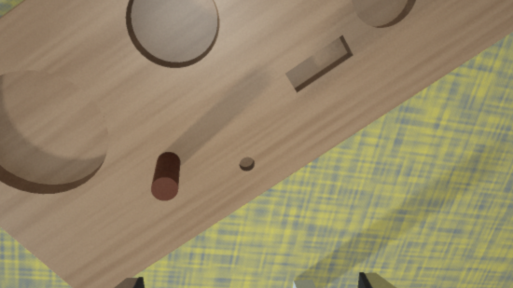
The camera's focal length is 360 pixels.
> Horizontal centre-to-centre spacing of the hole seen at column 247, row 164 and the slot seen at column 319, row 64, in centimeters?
Around 5 centimetres
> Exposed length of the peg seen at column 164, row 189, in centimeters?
Around 2 centimetres
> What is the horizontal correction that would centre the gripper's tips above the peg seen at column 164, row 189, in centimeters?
Around 4 centimetres
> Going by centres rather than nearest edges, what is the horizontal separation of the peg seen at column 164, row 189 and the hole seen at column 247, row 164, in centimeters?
Around 3 centimetres
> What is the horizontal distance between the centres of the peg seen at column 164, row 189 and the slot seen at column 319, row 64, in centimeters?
Around 7 centimetres
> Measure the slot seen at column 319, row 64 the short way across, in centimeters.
Around 1 centimetre
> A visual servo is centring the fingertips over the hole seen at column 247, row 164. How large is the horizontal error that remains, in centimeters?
Around 2 centimetres
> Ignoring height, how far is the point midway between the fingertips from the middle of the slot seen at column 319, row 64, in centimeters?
Around 7 centimetres
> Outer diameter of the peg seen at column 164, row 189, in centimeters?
Around 1 centimetre
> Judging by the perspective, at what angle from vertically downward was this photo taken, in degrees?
Around 25 degrees
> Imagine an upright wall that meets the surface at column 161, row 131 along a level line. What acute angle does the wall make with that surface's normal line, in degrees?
Around 0 degrees
